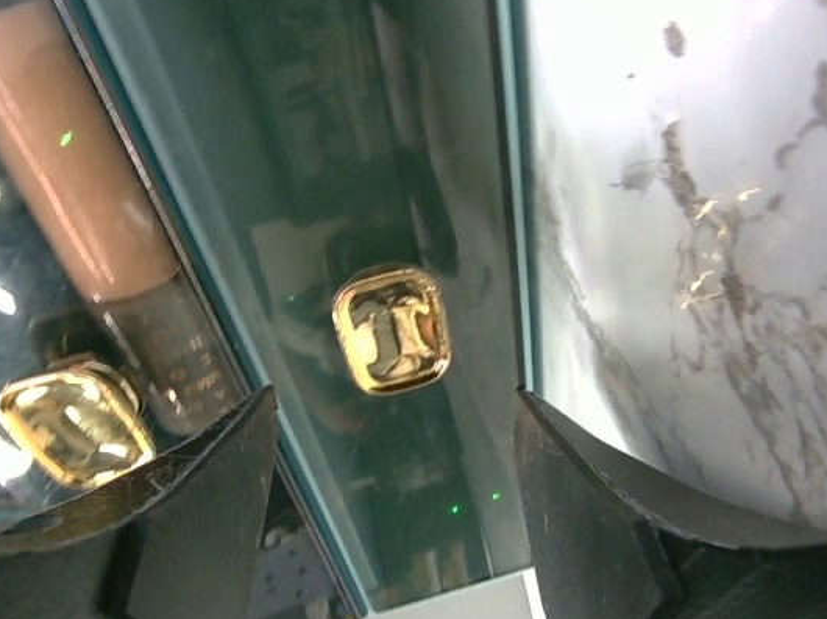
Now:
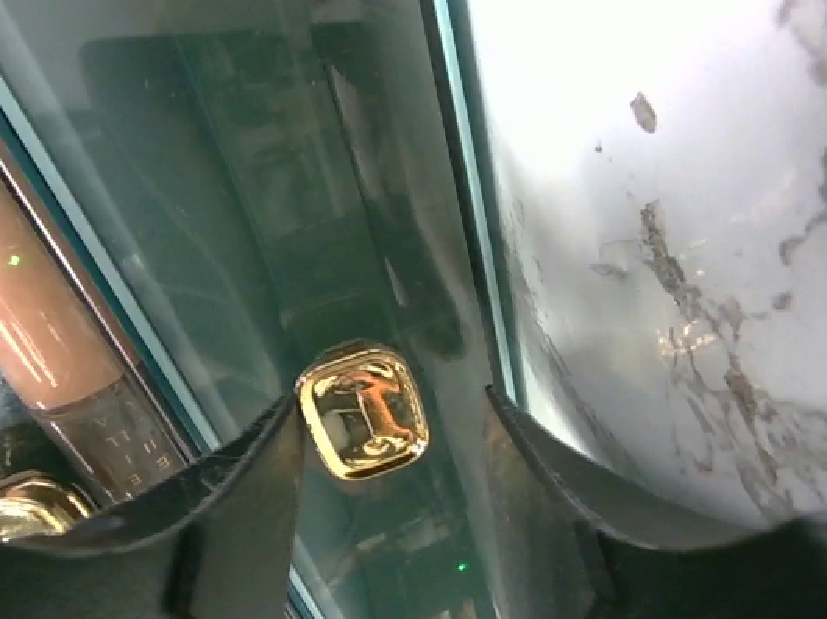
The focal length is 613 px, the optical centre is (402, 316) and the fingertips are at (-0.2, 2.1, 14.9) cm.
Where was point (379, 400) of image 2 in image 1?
[408, 320]
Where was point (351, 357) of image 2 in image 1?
[387, 276]
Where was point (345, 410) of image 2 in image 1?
[377, 327]
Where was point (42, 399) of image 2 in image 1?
[97, 292]
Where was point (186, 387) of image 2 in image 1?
[232, 294]
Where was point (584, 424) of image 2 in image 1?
[592, 344]
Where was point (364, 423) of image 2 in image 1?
[393, 340]
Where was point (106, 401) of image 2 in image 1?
[159, 297]
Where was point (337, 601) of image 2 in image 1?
[350, 512]
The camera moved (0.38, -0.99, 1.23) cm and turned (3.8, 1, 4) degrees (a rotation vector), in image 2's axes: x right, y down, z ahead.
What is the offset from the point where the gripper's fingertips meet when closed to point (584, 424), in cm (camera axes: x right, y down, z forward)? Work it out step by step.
Match in image 1: (592, 344)
Lens distortion: small
Without the rotation = (592, 344) rotated by (-3.8, -1, -4) degrees = (584, 372)
Parallax in y = 372 - 424 = -52 px
Pixels from centre = 372 - 316 = 56 px
Depth = (focal length * move down - pixels from centre * move ahead) / parallax = (613 * (-0.99) - 56 * 1.23) / (-52) = (-606.87 - 68.88) / (-52) = -675.75 / (-52) = 13.0 cm
Right of the camera = (x - centre x) * depth / focal length = (584 - 402) * 13.0 / 613 = 3.9 cm
Down from the camera = (y - centre y) * depth / focal length = (424 - 316) * 13.0 / 613 = 2.3 cm
Offset = (right, down, depth) - fingertips = (3.9, 2.3, 13.0) - (-0.2, 2.1, 14.9) = (4.1, 0.2, -1.9) cm
Between the fingers? maybe
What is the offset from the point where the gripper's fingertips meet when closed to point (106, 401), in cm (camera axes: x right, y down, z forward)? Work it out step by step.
Match in image 1: (159, 297)
Lens distortion: small
Without the rotation = (159, 297) rotated by (-3.8, -1, -4) degrees = (147, 355)
Parallax in y = 355 - 401 = -46 px
Pixels from centre = 355 - 316 = 39 px
Depth = (focal length * move down - pixels from centre * move ahead) / parallax = (613 * (-0.99) - 39 * 1.23) / (-46) = (-606.87 - 47.97) / (-46) = -654.84 / (-46) = 14.2 cm
Right of the camera = (x - centre x) * depth / focal length = (106 - 402) * 14.2 / 613 = -6.9 cm
Down from the camera = (y - centre y) * depth / focal length = (401 - 316) * 14.2 / 613 = 2.0 cm
Offset = (right, down, depth) - fingertips = (-6.9, 2.0, 14.2) - (-0.2, 2.1, 14.9) = (-6.7, -0.1, -0.7) cm
Between the fingers? no
